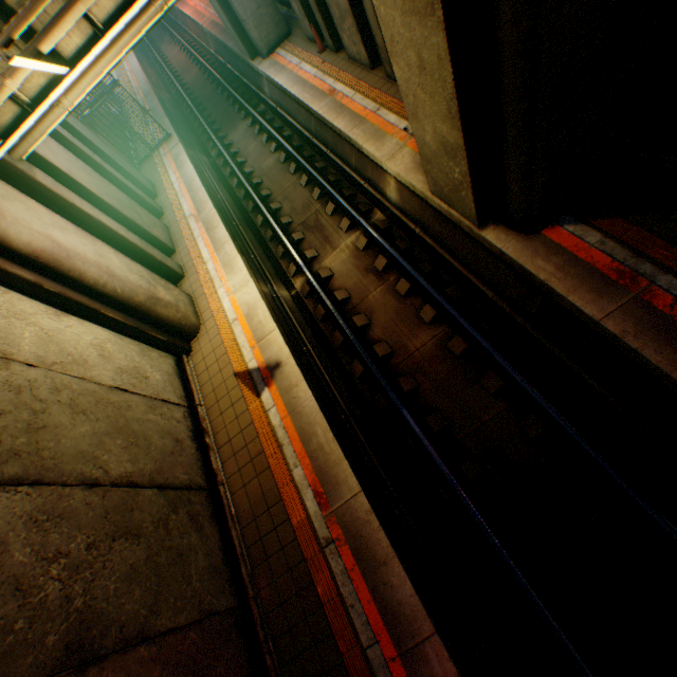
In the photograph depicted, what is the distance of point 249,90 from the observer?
55.6 feet

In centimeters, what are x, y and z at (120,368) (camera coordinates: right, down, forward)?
(-439, 61, 680)

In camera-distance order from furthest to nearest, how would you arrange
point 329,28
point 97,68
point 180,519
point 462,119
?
point 329,28 → point 97,68 → point 180,519 → point 462,119

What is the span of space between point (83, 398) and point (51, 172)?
6.41 meters

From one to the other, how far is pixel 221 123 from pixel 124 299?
13248 millimetres

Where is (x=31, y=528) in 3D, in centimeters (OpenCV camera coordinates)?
(-359, 222, 396)

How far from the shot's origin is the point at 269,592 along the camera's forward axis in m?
5.66

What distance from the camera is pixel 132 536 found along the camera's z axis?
15.9 ft

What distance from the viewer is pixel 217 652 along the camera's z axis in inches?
187

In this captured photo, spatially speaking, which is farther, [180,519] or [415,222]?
[415,222]

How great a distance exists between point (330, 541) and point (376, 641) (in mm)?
1391

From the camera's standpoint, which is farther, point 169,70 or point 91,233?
point 169,70

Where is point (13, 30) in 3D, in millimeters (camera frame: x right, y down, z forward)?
(-4309, -4085, 4484)

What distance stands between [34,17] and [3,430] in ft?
17.9

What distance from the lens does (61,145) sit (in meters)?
9.98

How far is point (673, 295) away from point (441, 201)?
417cm

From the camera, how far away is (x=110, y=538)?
4574mm

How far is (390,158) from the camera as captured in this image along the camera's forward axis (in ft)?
27.6

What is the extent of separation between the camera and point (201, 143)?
17062 mm

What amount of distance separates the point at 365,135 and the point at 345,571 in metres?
9.95

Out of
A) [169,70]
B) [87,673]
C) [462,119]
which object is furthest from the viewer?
[169,70]

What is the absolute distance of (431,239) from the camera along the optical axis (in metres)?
8.12

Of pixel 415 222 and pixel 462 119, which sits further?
pixel 415 222
